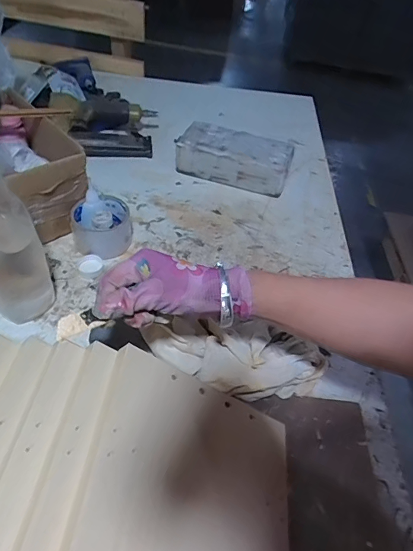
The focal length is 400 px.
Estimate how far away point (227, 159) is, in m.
0.71
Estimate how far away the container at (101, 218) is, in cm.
59.5
